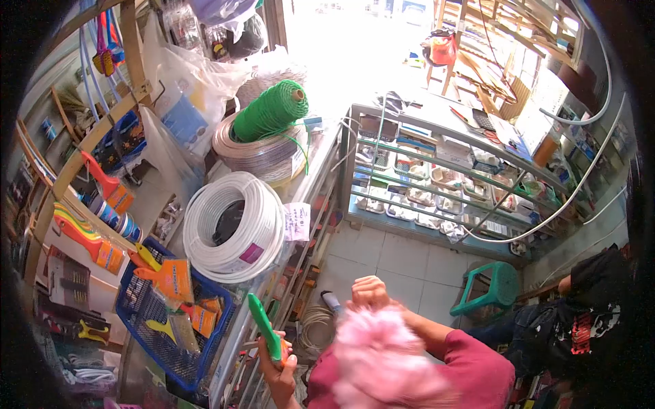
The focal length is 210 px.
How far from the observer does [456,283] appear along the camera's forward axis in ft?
4.260

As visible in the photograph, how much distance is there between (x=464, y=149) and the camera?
2.992 feet

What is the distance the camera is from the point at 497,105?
99.84 inches

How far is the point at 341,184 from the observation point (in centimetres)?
123.6

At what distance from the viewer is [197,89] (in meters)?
0.430

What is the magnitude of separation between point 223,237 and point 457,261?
61.67 inches

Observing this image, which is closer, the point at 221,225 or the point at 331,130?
the point at 221,225

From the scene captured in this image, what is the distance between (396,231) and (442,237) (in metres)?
0.405

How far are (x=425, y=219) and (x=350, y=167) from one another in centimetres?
79.8

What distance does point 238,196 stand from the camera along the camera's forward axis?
1.525 ft

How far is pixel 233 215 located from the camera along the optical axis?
1.461 ft

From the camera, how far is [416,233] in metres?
1.490

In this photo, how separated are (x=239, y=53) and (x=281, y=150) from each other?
1.423ft

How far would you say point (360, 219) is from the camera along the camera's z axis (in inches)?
62.09

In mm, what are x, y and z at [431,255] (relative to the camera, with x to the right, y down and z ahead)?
(800, 378, 1405)

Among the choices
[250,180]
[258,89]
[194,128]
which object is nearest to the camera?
[250,180]

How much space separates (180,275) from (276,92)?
460 millimetres

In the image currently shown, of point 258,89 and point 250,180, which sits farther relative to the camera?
point 258,89

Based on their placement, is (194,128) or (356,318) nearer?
(356,318)

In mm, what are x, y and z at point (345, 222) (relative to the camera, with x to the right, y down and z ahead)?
(155, 132, 1623)

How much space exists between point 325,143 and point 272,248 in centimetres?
43.8

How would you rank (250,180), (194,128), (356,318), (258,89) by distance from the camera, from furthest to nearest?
(258,89)
(194,128)
(250,180)
(356,318)

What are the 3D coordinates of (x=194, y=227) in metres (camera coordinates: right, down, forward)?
(-0.302, 0.052, 0.413)
